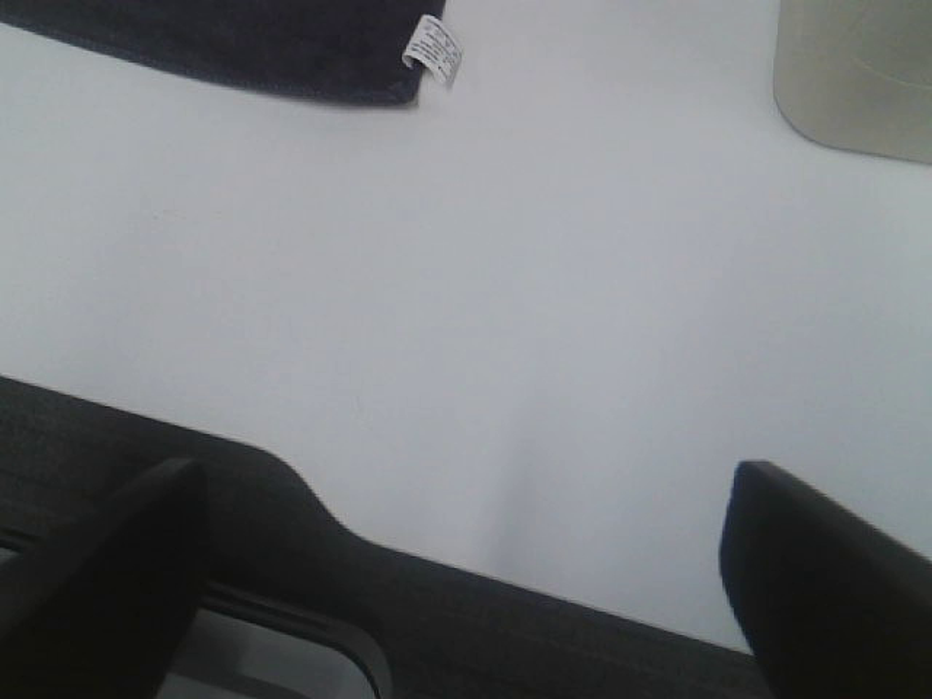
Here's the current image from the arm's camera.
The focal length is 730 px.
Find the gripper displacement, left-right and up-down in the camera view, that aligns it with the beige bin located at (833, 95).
157 millimetres to the right, then 52 millimetres up

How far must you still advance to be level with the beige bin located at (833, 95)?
Roughly 214 millimetres

